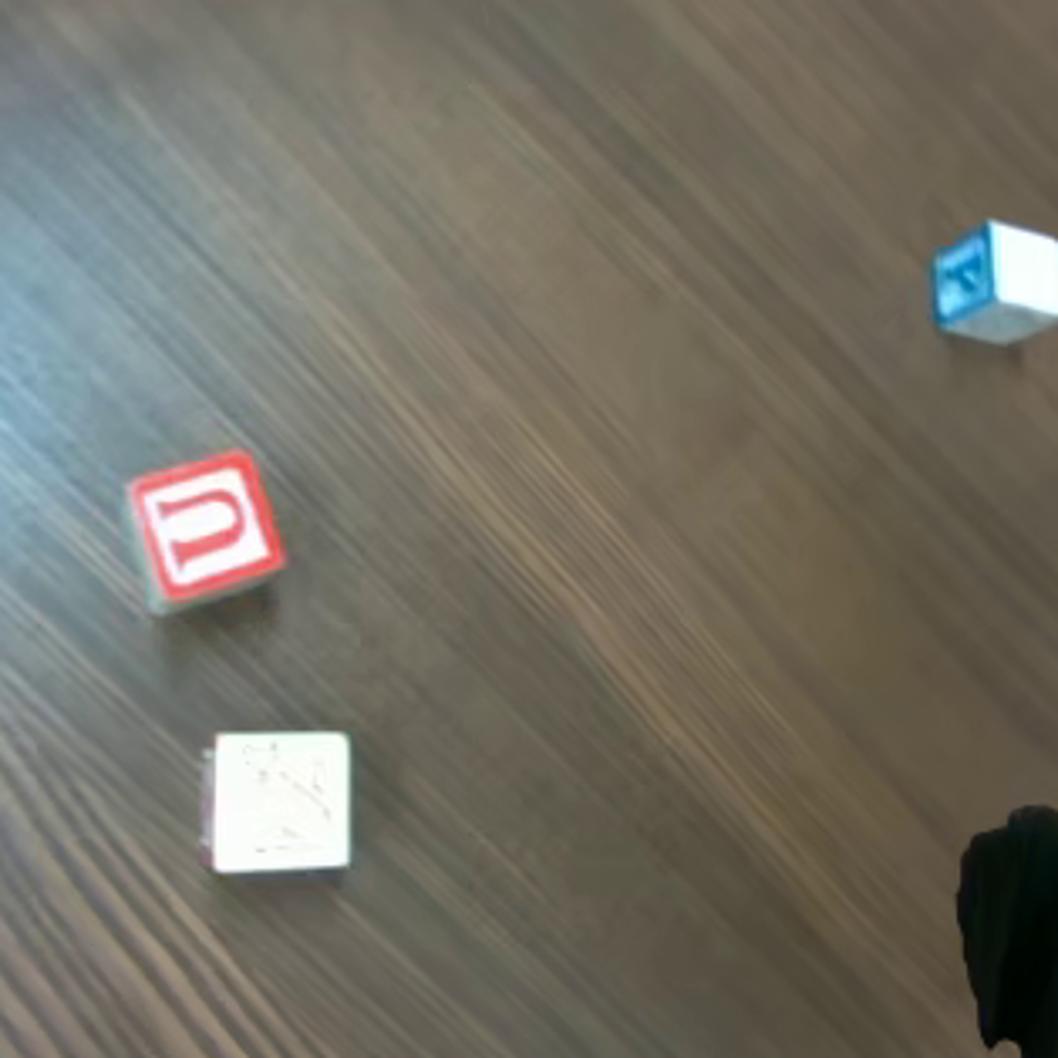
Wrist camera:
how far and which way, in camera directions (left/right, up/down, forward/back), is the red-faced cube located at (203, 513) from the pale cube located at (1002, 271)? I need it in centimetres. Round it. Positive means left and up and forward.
+24, -8, -11
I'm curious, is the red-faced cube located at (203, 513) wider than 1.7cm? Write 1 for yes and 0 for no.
1
